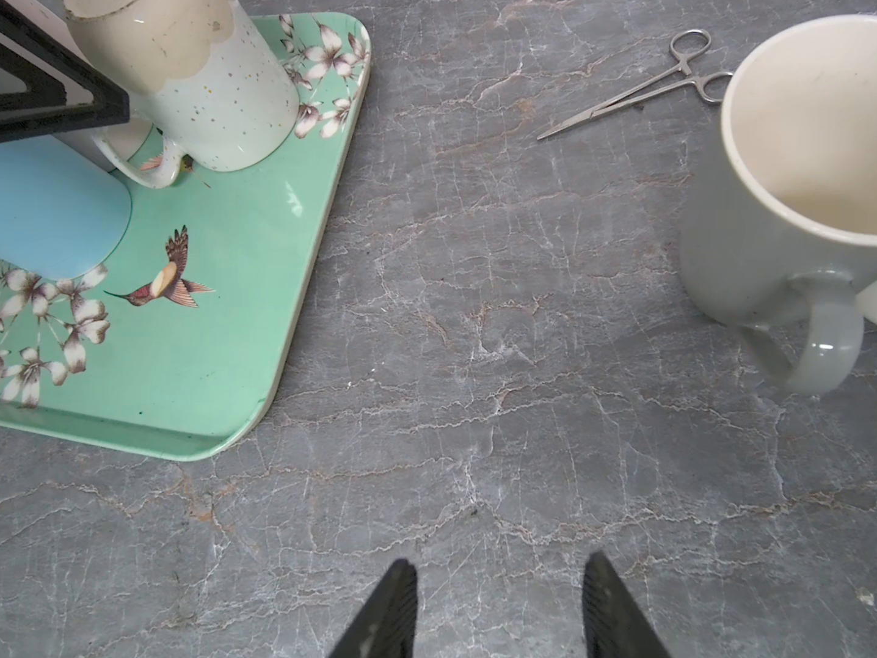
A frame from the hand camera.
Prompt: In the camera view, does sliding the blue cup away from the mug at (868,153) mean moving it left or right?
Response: Left.

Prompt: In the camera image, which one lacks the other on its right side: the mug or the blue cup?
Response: The mug.

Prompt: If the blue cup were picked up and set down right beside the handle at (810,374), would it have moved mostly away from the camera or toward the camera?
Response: Toward the camera.

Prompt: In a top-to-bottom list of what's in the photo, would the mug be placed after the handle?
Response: No.

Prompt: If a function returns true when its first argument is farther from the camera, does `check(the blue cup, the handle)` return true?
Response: Yes.

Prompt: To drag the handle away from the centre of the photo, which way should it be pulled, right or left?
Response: Right.

